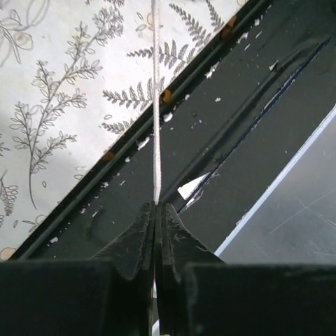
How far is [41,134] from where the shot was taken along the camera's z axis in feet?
0.586

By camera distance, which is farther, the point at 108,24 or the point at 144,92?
the point at 144,92

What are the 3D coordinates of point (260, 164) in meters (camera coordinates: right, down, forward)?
(0.080, -0.003, 0.264)

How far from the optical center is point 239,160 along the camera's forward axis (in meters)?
0.252

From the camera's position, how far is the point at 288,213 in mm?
300

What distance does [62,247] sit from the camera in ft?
0.661

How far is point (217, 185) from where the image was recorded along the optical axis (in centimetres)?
24.7

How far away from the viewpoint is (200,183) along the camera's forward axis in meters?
0.240

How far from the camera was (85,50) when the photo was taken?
178 mm

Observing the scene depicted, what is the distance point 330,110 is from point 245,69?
0.113 m

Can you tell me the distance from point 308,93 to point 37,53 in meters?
0.222

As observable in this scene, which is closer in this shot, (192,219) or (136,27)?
(136,27)

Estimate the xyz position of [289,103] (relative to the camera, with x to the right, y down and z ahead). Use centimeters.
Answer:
(10.5, -5.6, 26.1)

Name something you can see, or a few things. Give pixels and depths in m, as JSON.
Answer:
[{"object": "black base rail", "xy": [257, 105], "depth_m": 0.248}]

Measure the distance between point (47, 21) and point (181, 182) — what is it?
5.43 inches

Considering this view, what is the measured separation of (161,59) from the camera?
201mm

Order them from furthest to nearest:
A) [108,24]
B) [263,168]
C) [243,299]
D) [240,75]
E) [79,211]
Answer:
[263,168], [240,75], [79,211], [108,24], [243,299]
